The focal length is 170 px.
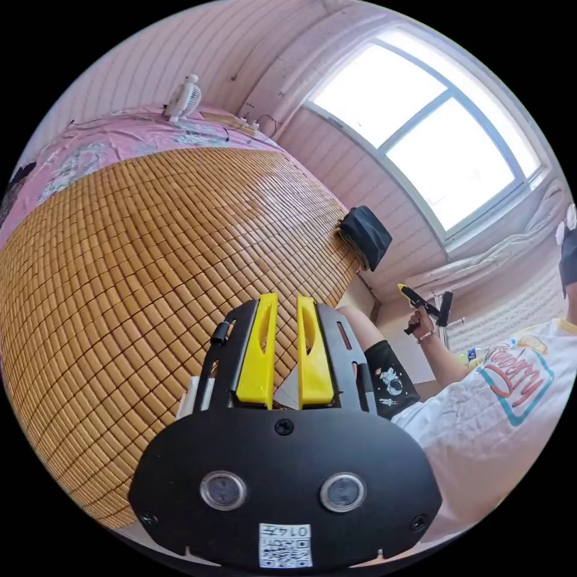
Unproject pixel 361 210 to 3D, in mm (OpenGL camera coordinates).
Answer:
(404, 485, -863)

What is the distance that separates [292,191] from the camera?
30.98 inches

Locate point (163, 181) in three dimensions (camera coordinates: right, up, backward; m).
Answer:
(-0.439, 0.383, -0.393)

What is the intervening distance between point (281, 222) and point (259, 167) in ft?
1.393

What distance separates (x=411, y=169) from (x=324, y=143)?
89.6 centimetres

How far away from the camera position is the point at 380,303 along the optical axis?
223.7 centimetres

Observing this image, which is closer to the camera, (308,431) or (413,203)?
(308,431)

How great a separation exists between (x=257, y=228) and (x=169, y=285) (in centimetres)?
33.6

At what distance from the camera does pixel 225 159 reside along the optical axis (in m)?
0.618

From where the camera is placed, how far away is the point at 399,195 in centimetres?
130.3

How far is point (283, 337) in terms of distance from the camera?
0.419m

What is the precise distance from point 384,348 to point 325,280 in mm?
317

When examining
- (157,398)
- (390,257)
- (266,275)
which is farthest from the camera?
(390,257)

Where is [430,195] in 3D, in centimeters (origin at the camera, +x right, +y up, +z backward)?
(136.0, 96.8, -114.4)

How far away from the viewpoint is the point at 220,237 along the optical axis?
1.447 feet

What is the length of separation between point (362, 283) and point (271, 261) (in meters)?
1.988

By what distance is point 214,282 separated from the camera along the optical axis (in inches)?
15.06

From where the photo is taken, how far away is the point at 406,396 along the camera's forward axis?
0.353m

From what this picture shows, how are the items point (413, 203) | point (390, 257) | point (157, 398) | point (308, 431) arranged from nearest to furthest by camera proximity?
1. point (308, 431)
2. point (157, 398)
3. point (413, 203)
4. point (390, 257)

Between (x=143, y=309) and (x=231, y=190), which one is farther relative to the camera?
(x=231, y=190)

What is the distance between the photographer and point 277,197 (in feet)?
2.254

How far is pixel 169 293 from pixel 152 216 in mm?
247

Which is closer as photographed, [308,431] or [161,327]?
[308,431]
